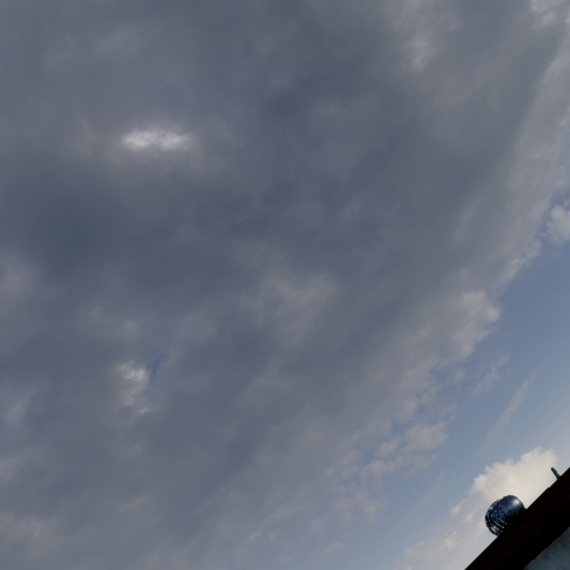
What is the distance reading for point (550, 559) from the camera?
3.19 meters

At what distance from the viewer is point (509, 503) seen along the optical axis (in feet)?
18.3

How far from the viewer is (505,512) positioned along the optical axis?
5.53m

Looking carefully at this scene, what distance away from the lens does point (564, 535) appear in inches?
123

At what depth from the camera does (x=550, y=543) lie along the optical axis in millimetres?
3155

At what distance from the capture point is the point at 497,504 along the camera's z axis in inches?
223
